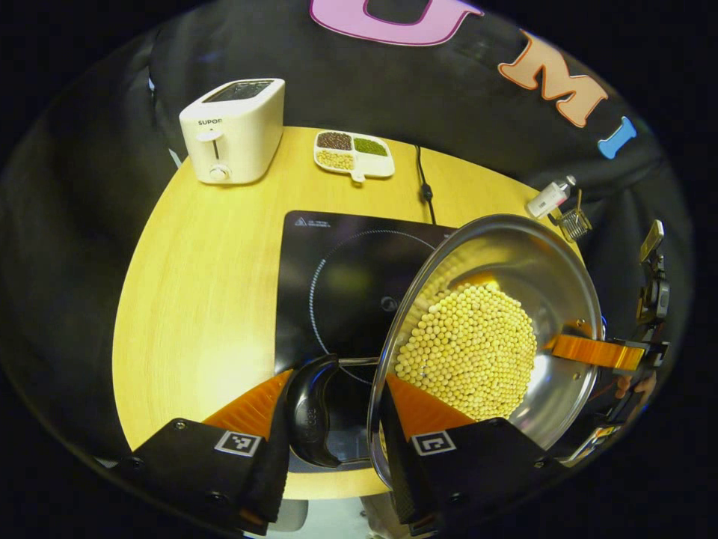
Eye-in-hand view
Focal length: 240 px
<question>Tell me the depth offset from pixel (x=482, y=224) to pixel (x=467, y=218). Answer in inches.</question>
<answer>11.2</answer>
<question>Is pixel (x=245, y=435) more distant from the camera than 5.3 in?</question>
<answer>No.</answer>
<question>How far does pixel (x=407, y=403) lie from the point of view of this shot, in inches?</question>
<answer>3.9</answer>
